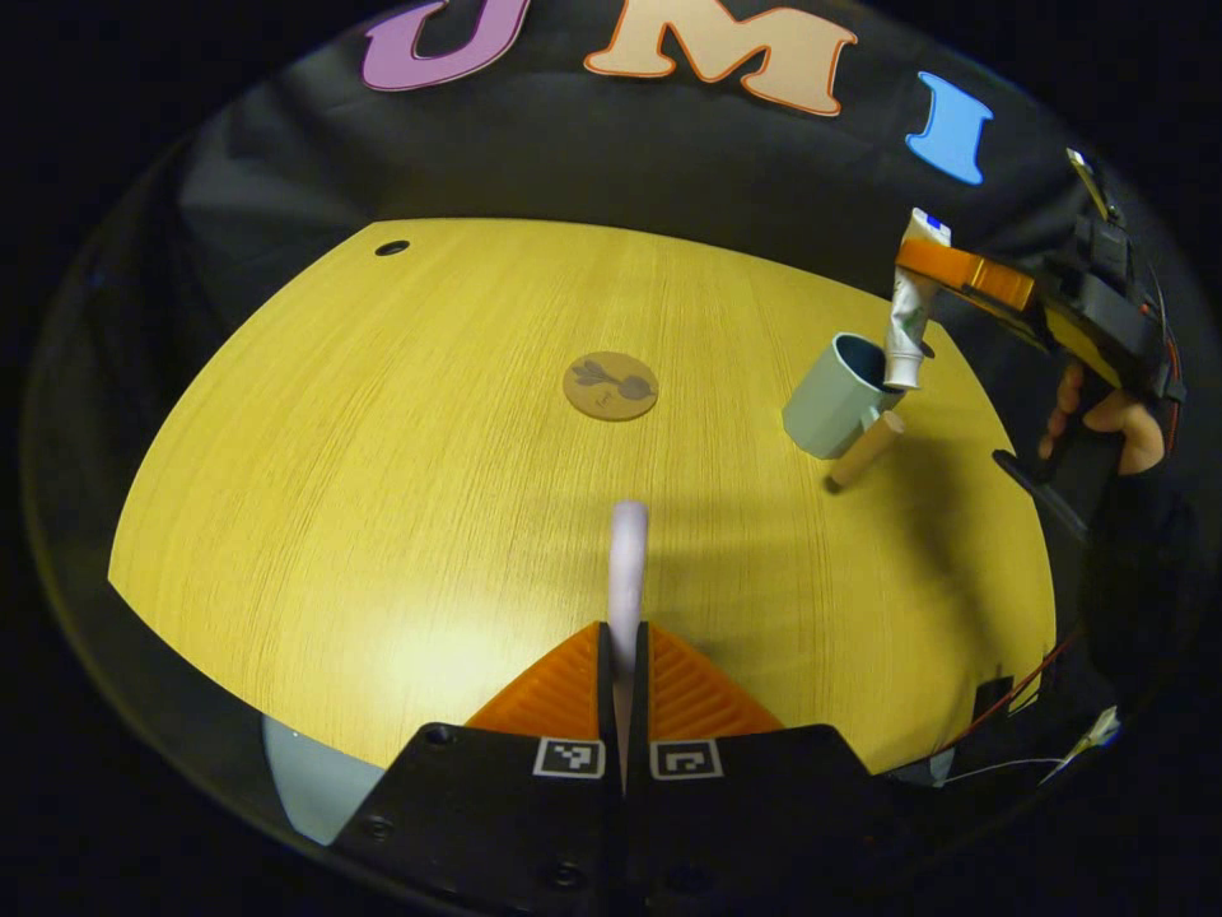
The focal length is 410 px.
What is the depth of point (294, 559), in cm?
21.7
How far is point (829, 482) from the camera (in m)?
0.339
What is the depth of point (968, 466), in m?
0.397
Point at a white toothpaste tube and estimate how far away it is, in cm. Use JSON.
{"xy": [914, 288], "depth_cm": 18.9}
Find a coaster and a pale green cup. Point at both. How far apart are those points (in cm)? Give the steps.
Coaster: at (609, 383), depth ≈ 35.8 cm
Pale green cup: at (840, 399), depth ≈ 29.4 cm
Offset in the image plane ≈ 19.0 cm
Depth offset = 35.8 − 29.4 = 6.4 cm
Straight-line distance = √(offset in the image plane² + depth offset²) = √(19.0² + 6.4²) = 20.0 cm
